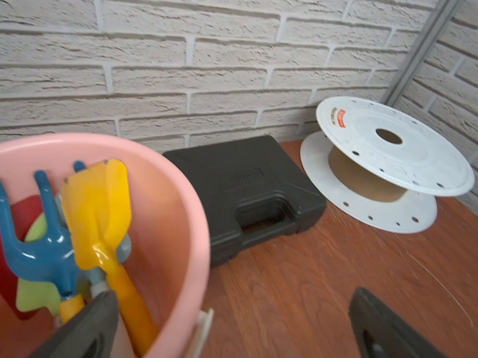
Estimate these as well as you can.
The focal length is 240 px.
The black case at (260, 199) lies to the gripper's right.
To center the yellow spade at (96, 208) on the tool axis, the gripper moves 12.5 cm to the left and 4.8 cm down.
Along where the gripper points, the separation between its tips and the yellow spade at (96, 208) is 11.6 cm.
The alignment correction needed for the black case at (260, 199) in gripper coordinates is 3.9 cm to the right and 13.0 cm down.
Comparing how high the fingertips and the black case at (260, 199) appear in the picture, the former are lower.
